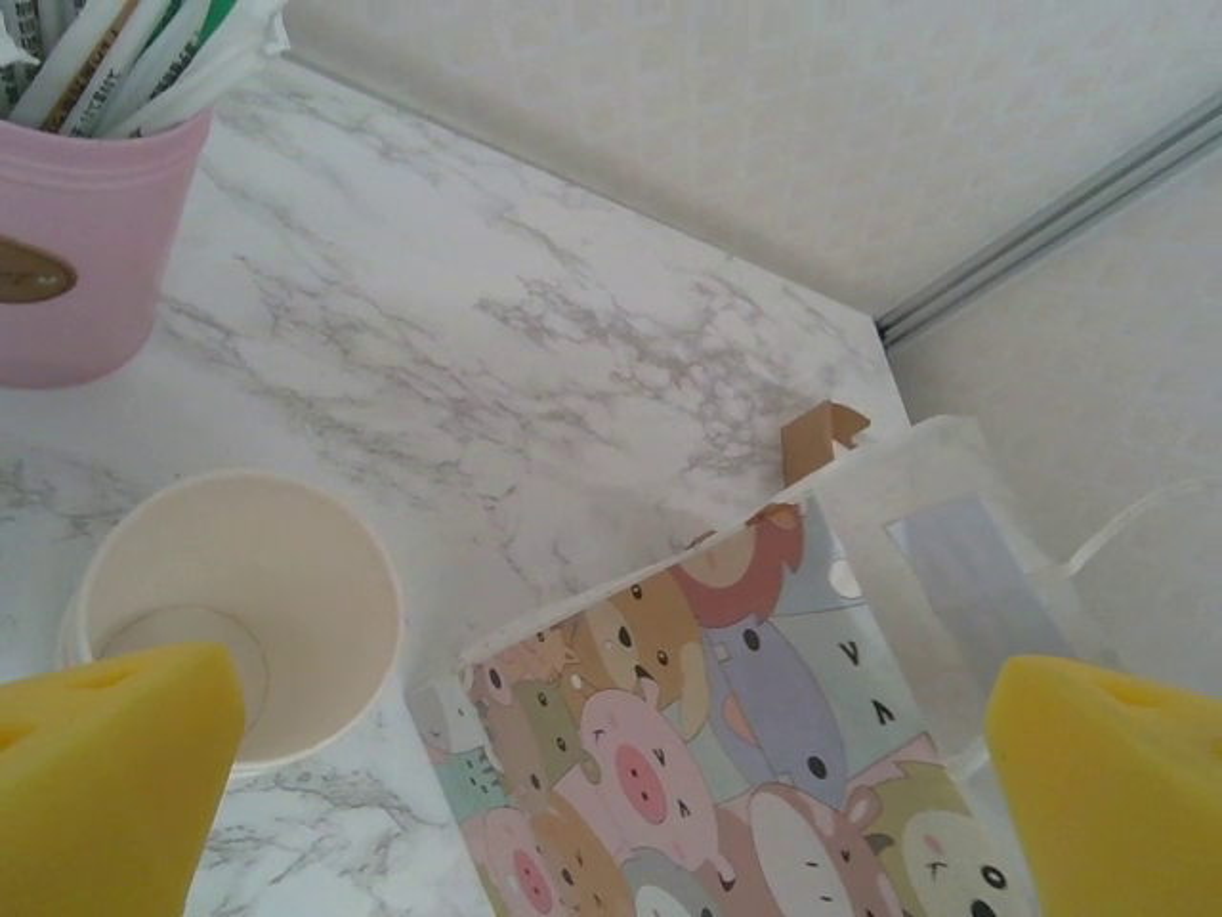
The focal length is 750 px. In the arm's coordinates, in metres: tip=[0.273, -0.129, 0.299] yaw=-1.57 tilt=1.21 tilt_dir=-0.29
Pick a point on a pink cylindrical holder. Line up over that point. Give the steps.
Pink cylindrical holder: at (90, 209)
Spot straight below the gripper: (170, 862)
Gap right in the picture ≈ -0.107 m
Gap up in the picture ≈ 0.181 m
Picture right, in the arm's axes = (cos(yaw), sin(yaw)) = (cos(-1.57), sin(-1.57)) = (0.001, -1.000)
Picture up, in the arm's axes = (-sin(yaw), cos(yaw)) = (1.000, 0.001)
Move = gap right × picture right + gap up × picture up = -0.107 × (0.001, -1.000) + 0.181 × (1.000, 0.001) = (0.181, 0.107) m
New position = tip + move = (0.273, -0.129) + (0.181, 0.107) = (0.454, -0.022) m
Distance to move = √(0.181² + 0.107²) = 0.210 m
Already lined up (within 0.02 m)? 0.210 ≥ 0.02, so no
